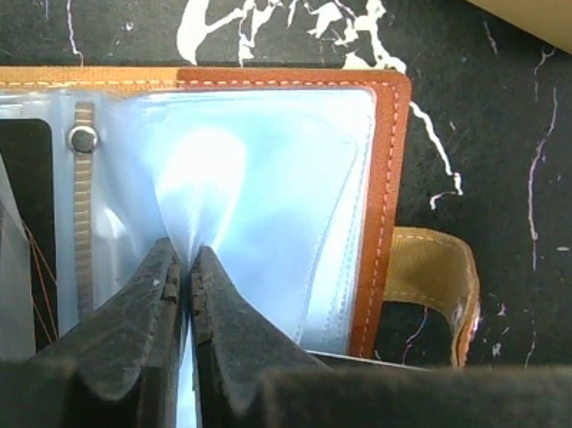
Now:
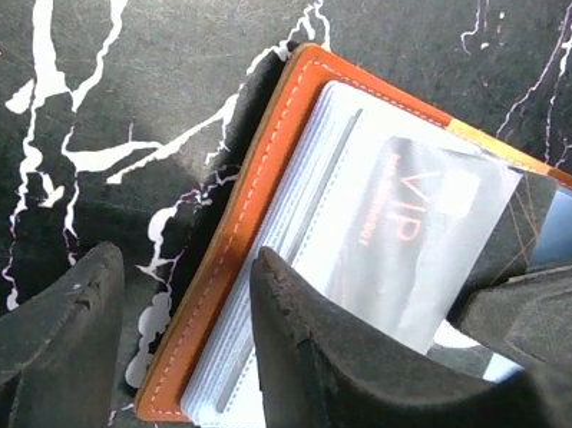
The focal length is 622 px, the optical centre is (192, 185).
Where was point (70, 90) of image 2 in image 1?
out of view
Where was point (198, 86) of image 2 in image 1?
out of view
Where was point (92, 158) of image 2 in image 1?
out of view
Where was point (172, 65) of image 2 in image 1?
out of view
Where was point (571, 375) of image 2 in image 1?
on the gripper
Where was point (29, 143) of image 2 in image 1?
out of view
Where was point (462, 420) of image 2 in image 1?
on the gripper
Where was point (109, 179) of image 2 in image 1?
out of view
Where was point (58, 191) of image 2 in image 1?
out of view
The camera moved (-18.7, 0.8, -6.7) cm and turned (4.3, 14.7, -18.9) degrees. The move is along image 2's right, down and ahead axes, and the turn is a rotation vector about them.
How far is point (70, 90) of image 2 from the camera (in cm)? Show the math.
Match in image 1: out of view, so can't triangulate
Estimated depth ≈ 13.4 cm
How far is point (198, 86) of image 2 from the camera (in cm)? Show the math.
Match in image 1: out of view, so can't triangulate
Estimated depth ≈ 14.4 cm
